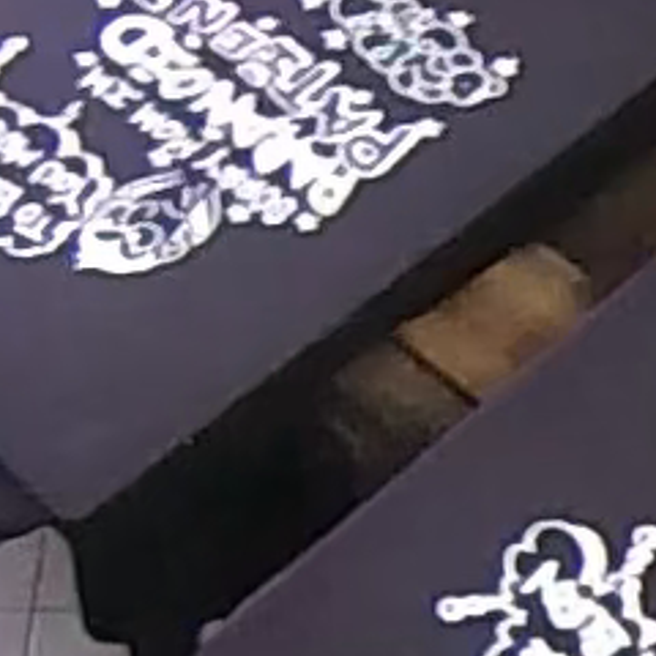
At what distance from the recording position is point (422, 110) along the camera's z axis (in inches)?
36.94

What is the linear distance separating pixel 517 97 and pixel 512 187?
0.072m

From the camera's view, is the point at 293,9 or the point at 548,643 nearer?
the point at 548,643

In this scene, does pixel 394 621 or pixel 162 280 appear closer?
pixel 394 621

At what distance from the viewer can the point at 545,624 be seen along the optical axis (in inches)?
29.04

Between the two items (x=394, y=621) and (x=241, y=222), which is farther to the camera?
(x=241, y=222)

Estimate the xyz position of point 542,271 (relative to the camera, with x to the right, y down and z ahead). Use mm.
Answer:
(115, -30, 879)

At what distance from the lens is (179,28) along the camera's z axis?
97.4cm

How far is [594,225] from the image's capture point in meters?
0.894

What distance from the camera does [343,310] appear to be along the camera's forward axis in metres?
0.859

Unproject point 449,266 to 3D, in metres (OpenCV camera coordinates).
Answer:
(0.065, -0.033, 0.877)

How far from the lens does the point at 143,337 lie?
846 millimetres

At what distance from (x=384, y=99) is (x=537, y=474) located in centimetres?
26.2

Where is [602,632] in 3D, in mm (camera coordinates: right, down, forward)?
(122, 135, 736)

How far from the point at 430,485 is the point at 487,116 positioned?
24.9 cm

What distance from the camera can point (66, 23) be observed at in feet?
3.214

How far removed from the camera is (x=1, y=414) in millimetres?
814

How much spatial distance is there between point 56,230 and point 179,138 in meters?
0.094

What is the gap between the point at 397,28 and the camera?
979mm

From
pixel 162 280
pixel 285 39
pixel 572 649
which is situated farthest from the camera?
pixel 285 39

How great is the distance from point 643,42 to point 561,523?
0.331m

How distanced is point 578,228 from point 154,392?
25.0 cm

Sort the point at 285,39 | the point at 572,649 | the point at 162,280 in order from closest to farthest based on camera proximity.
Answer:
1. the point at 572,649
2. the point at 162,280
3. the point at 285,39
